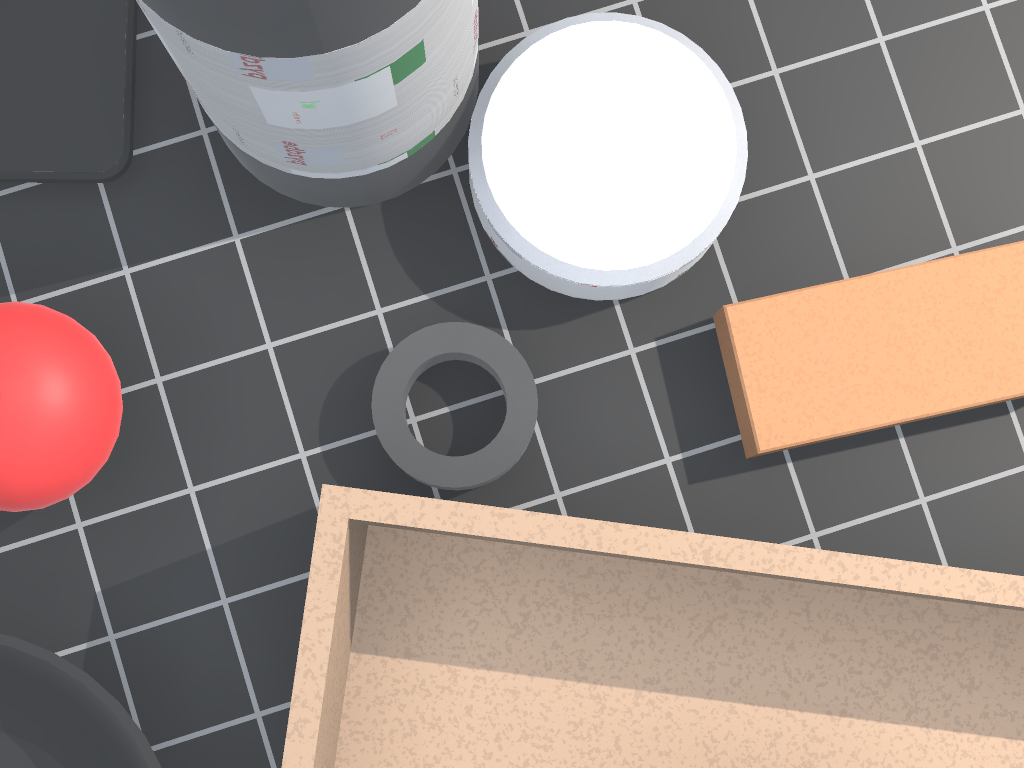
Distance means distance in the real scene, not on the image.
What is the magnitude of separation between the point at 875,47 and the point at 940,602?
0.18 metres

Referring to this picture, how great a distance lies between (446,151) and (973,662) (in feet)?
0.75

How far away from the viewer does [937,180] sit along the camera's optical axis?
0.52 metres

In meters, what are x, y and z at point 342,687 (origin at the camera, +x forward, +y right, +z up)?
(0.489, -0.051, -0.092)

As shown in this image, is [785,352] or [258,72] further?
[785,352]

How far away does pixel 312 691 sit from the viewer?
0.43 meters

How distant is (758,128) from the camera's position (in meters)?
0.53

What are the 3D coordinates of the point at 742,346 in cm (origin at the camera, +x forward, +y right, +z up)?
(49.3, 7.0, 1.1)

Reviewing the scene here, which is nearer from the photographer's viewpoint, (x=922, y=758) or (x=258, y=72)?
(x=258, y=72)

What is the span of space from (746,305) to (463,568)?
0.12m

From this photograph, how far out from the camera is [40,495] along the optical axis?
1.540 ft

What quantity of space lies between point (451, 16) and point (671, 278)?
0.13 metres

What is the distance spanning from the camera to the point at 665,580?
50.6 cm

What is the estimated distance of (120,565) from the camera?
507mm

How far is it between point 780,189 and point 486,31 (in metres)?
0.11

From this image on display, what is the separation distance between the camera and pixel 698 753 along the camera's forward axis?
0.50m

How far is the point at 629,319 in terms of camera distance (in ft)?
1.70

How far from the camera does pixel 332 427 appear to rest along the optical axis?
512 millimetres

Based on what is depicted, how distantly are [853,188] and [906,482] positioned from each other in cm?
9.6

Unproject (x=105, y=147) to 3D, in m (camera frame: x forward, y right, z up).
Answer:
(0.513, -0.129, 0.075)
